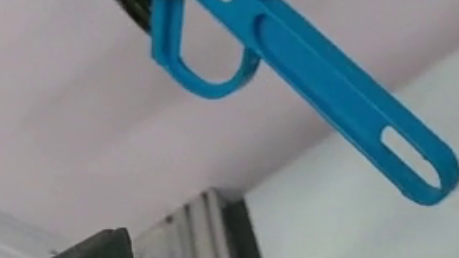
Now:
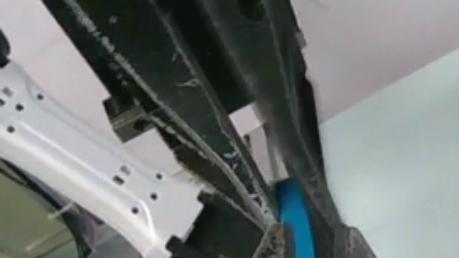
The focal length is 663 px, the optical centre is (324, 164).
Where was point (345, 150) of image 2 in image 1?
[276, 212]
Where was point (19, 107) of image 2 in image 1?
out of view
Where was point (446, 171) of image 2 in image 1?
[367, 224]
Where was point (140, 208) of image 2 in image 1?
out of view
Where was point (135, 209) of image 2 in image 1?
out of view
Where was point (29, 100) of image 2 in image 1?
out of view
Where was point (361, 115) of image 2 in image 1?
[291, 176]
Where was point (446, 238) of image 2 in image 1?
out of view
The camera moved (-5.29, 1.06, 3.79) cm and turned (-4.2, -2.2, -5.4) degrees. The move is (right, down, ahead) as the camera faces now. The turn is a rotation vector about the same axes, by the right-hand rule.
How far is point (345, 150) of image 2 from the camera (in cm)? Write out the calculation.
In image 1: (276, 212)
Lens distortion: small
Without the rotation = (276, 212) rotated by (4.2, 2.2, 5.4) degrees = (300, 160)
Parallax in x = 300 - 345 = -45 px
Pixels from centre = 300 - 324 = -24 px
Depth = (focal length * move right - pixels from centre * move ahead) / parallax = (663 * (-5.29) - (-24) * 3.79) / (-45) = (-3507.27 - (-90.96)) / (-45) = -3416.31 / (-45) = 75.9 cm
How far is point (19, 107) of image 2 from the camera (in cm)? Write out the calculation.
In image 1: out of view, so can't triangulate
Depth ~ 48.2 cm
